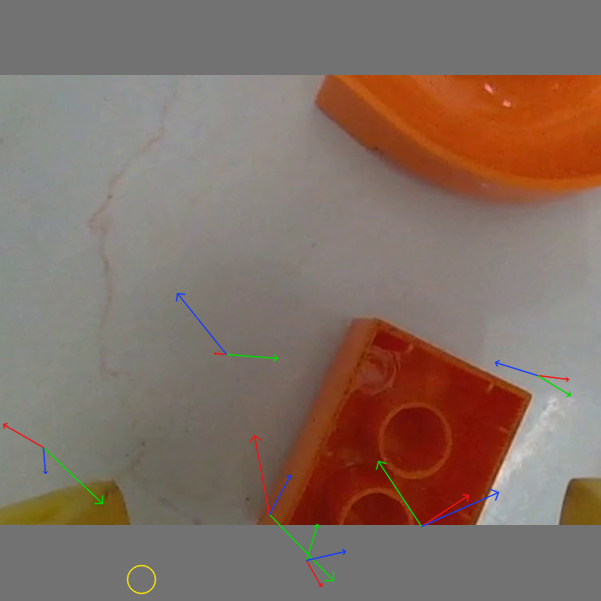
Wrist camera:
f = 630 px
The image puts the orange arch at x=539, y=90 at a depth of 12.2 centimetres.
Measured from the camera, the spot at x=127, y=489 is 12.3 centimetres away.
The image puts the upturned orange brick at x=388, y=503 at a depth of 10.9 centimetres.
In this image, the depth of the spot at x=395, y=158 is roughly 12.4 centimetres.
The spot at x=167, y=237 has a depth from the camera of 12.5 centimetres.
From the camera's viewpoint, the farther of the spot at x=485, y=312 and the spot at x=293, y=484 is the spot at x=485, y=312.
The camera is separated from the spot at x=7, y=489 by 12.0 centimetres.
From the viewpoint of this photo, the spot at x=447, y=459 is 11.1 centimetres away.
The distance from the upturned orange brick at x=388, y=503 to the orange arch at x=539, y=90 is 8.5 centimetres.
